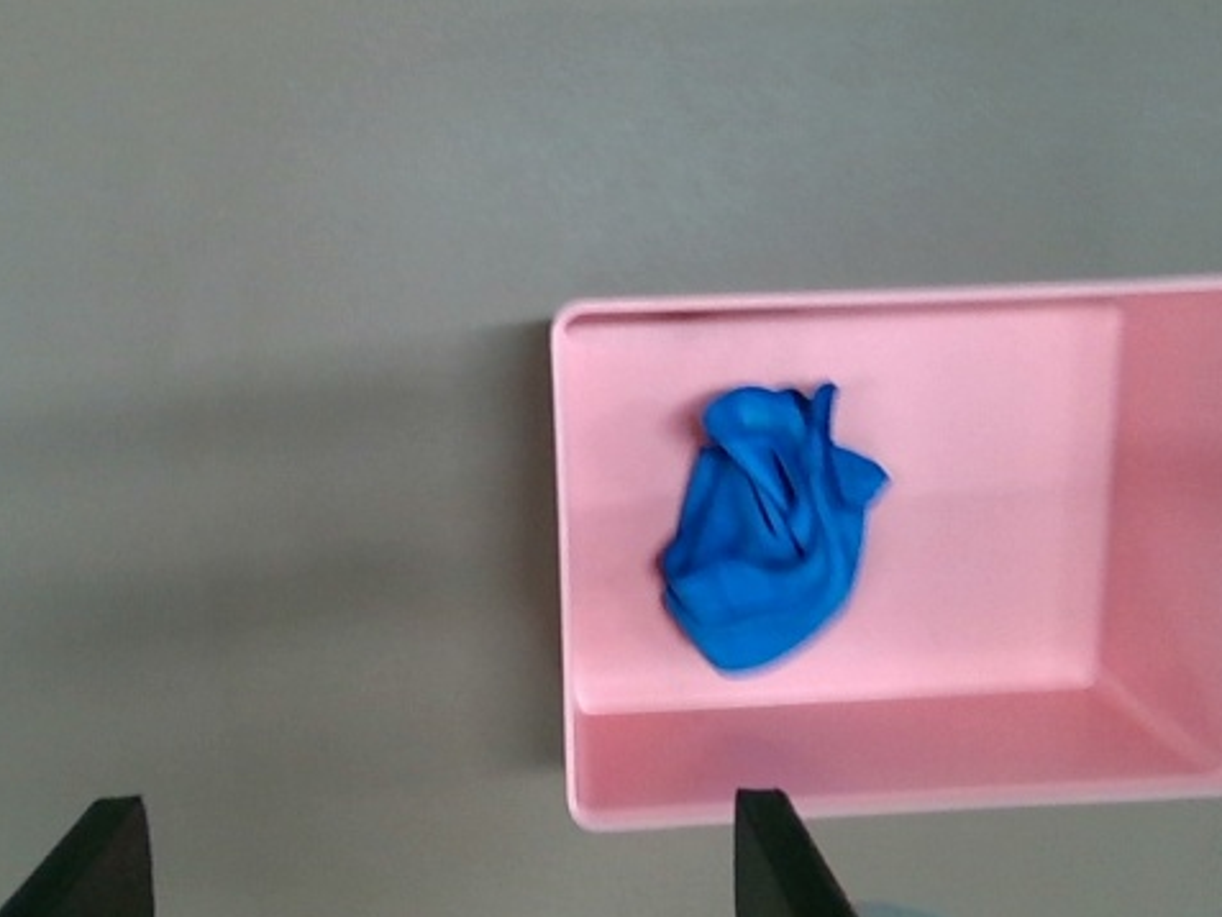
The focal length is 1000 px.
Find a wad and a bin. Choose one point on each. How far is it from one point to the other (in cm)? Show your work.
Wad: at (769, 528), depth ≈ 49.4 cm
Bin: at (1195, 523), depth ≈ 48.5 cm
Gap in the image plane ≈ 20.9 cm
Depth gap = 49.4 − 48.5 = 0.9 cm
Straight-line distance = √(gap in the image plane² + depth gap²) = √(20.9² + 0.9²) = 20.9 cm
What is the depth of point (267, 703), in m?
0.546
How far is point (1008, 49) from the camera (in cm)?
49.1
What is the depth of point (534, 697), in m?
0.551
